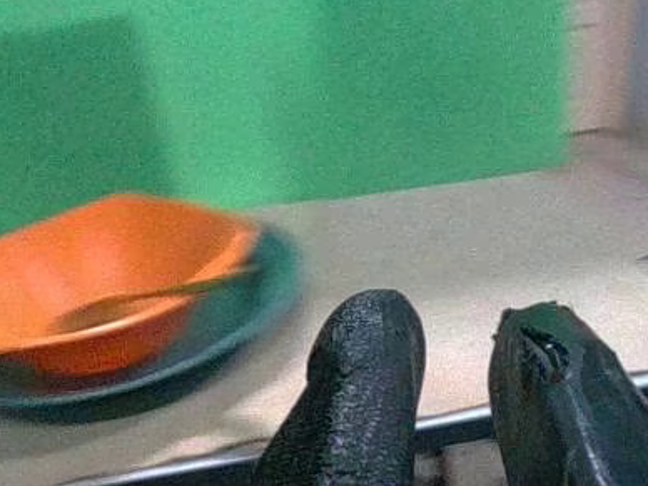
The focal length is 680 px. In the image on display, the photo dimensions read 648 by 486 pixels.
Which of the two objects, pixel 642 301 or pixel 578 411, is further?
pixel 642 301

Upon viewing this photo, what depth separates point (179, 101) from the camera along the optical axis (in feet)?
2.013

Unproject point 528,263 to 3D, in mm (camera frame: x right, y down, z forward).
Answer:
(150, 15, 489)

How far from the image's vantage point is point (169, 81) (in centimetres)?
60.7

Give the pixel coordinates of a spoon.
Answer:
(192,286)

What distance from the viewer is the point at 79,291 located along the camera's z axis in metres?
0.488

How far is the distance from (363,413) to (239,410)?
0.321m

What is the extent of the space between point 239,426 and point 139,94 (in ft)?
1.152

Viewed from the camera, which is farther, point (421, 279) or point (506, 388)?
point (421, 279)

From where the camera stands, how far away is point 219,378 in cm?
40.2

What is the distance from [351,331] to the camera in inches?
3.22

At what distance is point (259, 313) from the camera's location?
41.3cm

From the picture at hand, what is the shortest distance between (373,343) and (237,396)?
32.1cm

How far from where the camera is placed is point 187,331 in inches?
16.44

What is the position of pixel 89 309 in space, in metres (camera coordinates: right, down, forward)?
(-0.155, 0.045, 0.474)

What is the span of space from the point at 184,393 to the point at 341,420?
0.345 m

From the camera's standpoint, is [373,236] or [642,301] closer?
[642,301]

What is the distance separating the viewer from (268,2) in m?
0.591
